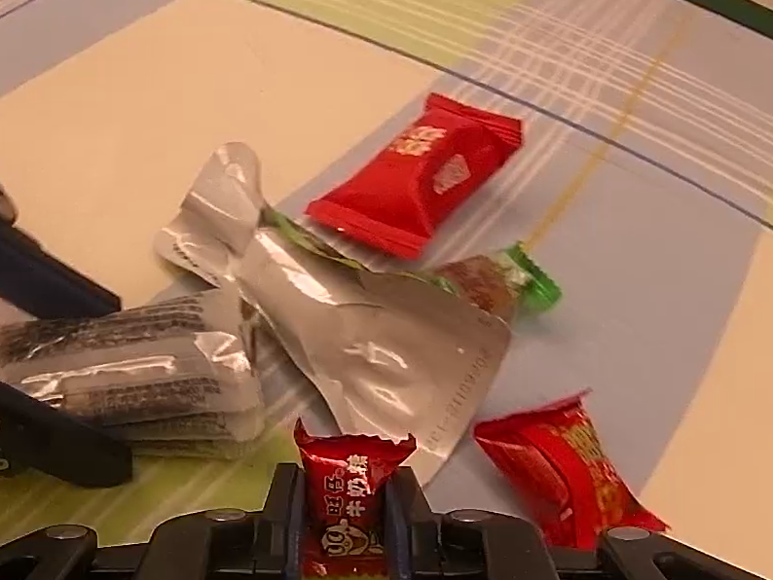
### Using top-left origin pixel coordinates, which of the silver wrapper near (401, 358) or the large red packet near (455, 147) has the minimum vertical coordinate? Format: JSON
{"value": "the large red packet"}

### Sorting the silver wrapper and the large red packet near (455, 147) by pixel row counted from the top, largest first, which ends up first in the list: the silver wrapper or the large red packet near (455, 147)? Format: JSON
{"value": "the silver wrapper"}

